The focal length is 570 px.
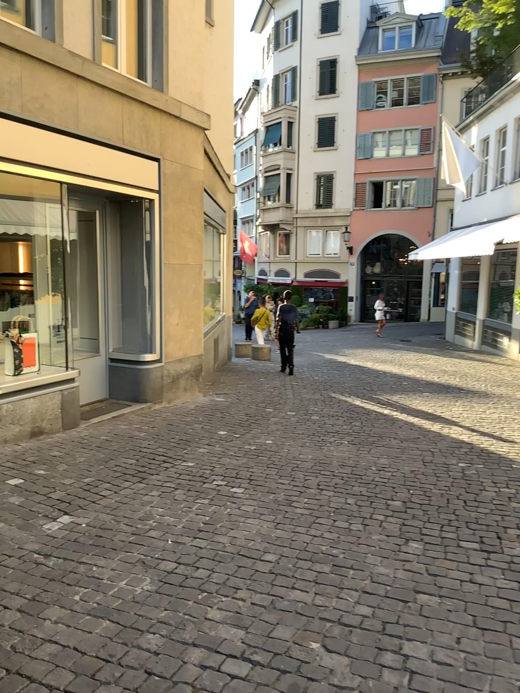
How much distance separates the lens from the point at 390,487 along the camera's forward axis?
4.16 meters

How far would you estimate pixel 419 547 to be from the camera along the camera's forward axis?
317 cm

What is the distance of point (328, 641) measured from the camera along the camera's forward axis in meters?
2.28

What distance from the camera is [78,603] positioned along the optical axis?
8.25ft

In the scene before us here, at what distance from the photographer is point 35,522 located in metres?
3.39

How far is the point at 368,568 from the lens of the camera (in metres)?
2.90

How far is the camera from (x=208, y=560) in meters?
2.95

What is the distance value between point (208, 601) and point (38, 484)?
196 centimetres

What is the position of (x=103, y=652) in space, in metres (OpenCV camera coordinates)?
(-0.59, 1.19, 2.19)

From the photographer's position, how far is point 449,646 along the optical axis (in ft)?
7.38

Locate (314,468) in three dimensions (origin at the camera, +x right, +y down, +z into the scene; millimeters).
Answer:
(441, 1034, 4590)

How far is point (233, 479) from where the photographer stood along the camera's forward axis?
4.27m

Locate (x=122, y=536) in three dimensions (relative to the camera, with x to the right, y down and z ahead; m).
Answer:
(-0.77, 1.11, 3.22)

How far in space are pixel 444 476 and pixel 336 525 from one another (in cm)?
137
